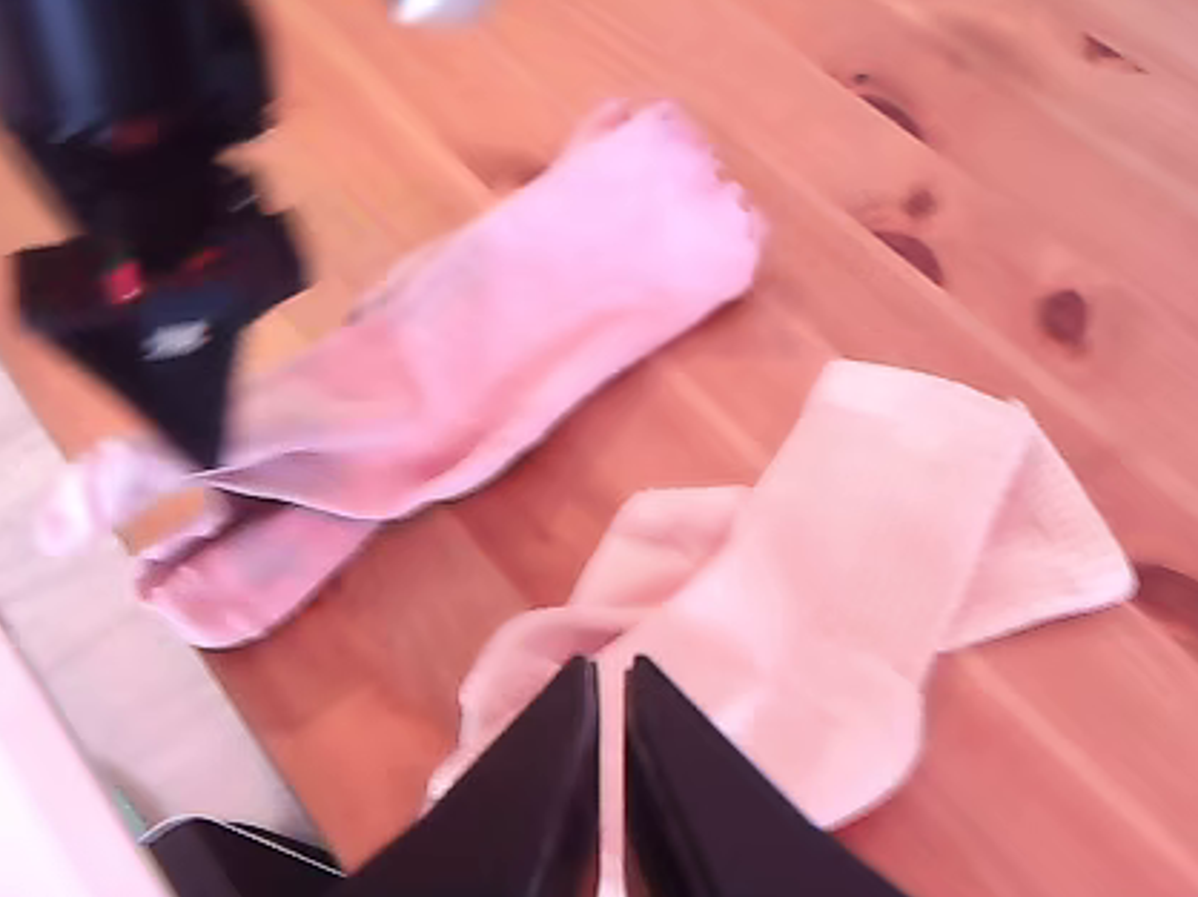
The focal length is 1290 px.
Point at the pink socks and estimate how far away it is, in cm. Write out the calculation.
Location: (511, 316)
Opposite edges: (138, 570), (727, 177)
Apparent size = sqrt((727 - 138)^2 + (570 - 177)^2) = 708 px
True size ≈ 24.2 cm
Depth = focal length * true size / apparent size = 1290 * 24.2 / 708 = 44.1 cm
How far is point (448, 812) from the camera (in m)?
0.096
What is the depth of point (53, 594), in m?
0.405
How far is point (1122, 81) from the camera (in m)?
0.507
